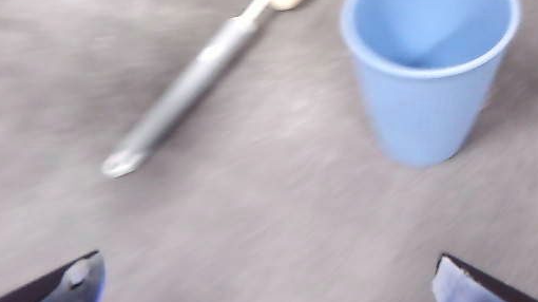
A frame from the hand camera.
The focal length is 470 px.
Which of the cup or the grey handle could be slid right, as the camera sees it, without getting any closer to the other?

The cup

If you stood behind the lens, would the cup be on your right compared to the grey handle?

Yes

